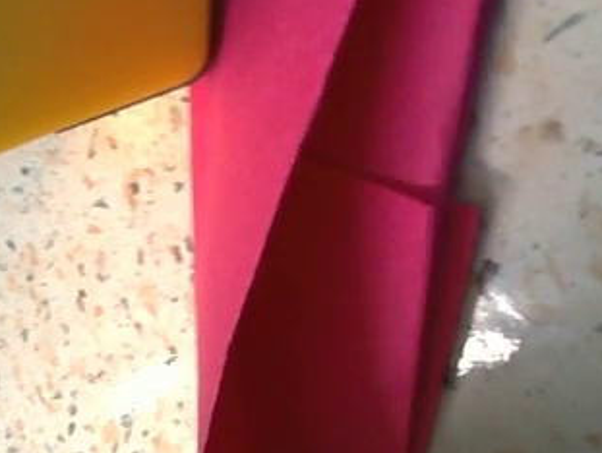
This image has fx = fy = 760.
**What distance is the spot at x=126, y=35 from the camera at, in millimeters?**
Depth: 79mm.

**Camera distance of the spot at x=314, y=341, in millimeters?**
Maybe 85mm.

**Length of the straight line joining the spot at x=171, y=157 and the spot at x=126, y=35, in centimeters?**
I'd say 2.8cm.

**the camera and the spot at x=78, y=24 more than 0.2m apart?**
No

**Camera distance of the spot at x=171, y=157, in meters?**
0.105m or so.

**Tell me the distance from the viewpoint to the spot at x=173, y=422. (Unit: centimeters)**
The depth is 11.1cm.

